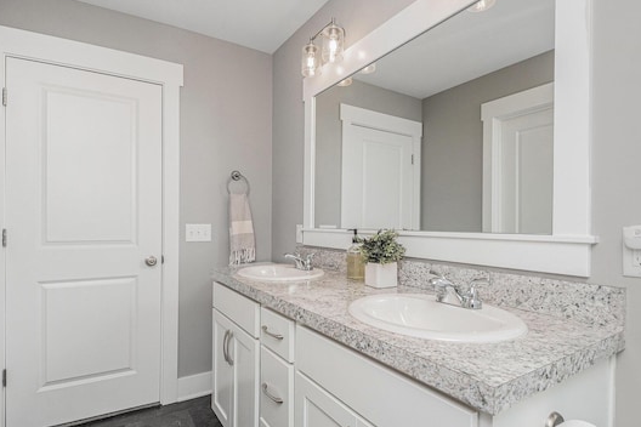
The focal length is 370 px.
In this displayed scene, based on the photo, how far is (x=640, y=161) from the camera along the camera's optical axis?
0.83m

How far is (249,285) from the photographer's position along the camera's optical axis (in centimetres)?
146

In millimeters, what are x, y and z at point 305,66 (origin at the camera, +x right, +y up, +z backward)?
(-79, 803, -2018)

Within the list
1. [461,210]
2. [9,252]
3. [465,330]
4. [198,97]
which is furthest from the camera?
[198,97]

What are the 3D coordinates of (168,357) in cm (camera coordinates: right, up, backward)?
(-92, -87, -224)

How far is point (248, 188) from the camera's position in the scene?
252 centimetres

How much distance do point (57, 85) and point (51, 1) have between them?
43 cm

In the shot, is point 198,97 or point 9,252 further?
point 198,97

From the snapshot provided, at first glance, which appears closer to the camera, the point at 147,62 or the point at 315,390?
the point at 315,390

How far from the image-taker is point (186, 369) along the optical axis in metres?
2.30

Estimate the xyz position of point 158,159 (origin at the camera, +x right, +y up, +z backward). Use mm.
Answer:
(-965, 321, -2236)

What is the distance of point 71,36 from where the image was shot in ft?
6.70

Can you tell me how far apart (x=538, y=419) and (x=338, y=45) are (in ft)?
5.64

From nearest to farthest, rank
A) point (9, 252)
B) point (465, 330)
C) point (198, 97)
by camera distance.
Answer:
point (465, 330) < point (9, 252) < point (198, 97)

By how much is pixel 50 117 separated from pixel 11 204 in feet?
1.60

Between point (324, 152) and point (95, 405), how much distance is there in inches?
74.4

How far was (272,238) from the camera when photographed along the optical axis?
8.50 feet

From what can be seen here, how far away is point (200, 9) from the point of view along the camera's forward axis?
2112 millimetres

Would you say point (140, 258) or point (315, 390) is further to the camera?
point (140, 258)

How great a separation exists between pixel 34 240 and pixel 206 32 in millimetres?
1552

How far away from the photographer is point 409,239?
148cm

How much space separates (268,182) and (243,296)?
120cm

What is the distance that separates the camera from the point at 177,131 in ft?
7.50
